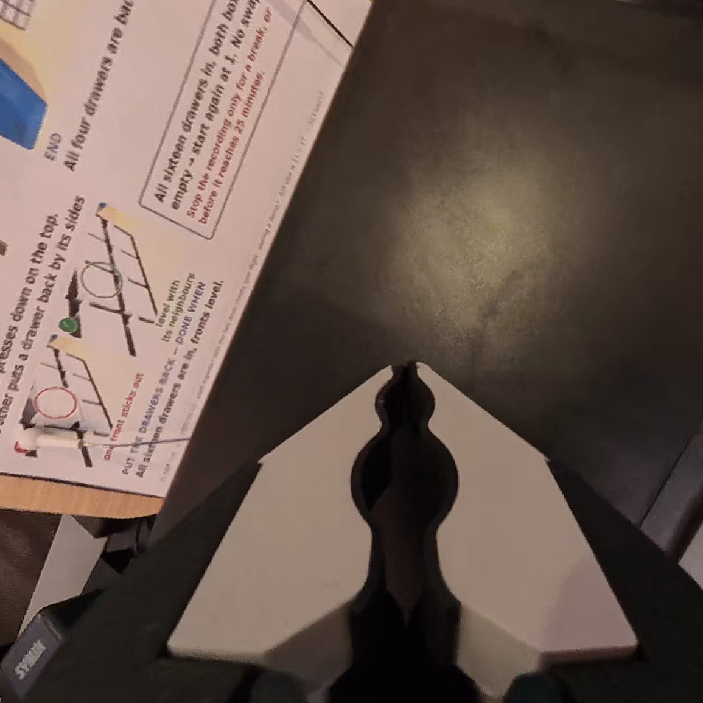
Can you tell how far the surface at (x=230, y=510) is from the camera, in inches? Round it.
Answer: Depth: 3 inches.
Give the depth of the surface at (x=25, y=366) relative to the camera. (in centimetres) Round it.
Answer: Approximately 25 centimetres.
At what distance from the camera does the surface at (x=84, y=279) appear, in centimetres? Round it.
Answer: Around 25 centimetres.
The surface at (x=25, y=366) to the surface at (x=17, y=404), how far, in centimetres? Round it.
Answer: Best guess: 2 centimetres.
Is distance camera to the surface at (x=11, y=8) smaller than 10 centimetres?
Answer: No
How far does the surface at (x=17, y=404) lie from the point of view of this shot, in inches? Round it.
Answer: 10 inches.
